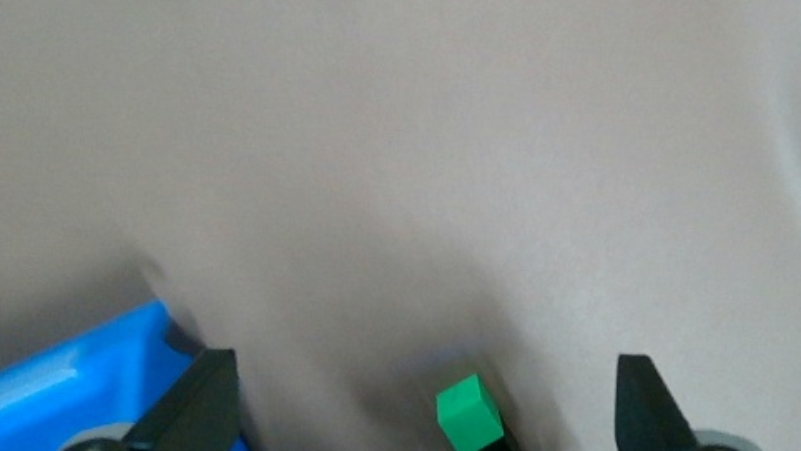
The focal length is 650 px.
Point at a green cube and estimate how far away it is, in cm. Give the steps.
Position in the image: (469, 418)
Opposite edges: (451, 386), (484, 446)
Size in pixels = √((484 − 451)² + (446 − 386)²) = 68 px
Actual size ≈ 4.6 cm
Depth = focal length × actual size ÷ size in pixels = 650 × 4.6 ÷ 68 = 44.0 cm
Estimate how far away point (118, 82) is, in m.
0.421
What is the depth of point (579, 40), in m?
0.437
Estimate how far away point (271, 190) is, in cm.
43.9
